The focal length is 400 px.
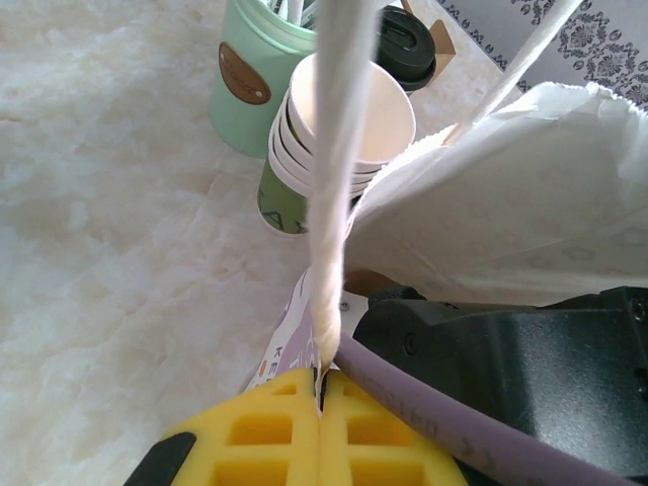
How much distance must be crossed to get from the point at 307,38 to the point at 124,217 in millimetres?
205

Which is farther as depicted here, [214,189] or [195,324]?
[214,189]

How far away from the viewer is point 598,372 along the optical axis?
0.303 ft

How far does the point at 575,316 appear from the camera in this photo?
0.095m

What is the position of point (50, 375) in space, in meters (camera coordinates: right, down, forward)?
(-0.188, 0.091, 0.278)

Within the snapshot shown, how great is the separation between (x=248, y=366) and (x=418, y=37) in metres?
0.326

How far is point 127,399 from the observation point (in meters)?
0.289

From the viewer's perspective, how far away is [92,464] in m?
0.269

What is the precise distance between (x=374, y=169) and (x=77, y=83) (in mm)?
295

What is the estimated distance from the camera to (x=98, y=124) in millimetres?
355

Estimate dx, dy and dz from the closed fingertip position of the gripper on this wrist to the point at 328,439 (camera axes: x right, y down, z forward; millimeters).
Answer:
(1, -3, -31)

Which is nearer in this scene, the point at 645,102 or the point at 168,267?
the point at 168,267

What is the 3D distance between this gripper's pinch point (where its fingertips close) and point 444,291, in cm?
11.0

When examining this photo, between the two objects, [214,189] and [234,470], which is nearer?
[234,470]

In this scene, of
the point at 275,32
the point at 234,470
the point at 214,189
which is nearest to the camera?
the point at 234,470

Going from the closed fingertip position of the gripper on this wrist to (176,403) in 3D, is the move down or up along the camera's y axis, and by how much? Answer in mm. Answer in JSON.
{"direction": "down", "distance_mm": 84}

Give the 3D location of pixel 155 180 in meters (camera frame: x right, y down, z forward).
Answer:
(-0.145, -0.059, 0.355)

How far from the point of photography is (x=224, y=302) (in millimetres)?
338

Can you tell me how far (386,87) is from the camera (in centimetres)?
27.8

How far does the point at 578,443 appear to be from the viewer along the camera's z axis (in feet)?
0.271

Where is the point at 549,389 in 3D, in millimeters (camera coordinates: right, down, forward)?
(49, 30, 84)

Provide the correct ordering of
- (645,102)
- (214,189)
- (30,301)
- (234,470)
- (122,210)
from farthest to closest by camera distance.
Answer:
(645,102), (214,189), (122,210), (30,301), (234,470)

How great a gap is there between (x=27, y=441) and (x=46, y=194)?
0.183 metres

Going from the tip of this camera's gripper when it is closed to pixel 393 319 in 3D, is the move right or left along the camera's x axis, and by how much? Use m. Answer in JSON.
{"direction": "right", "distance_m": 0.021}

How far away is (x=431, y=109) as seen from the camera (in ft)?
1.697

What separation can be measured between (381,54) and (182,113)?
0.196 meters

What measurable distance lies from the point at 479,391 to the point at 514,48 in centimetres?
73.1
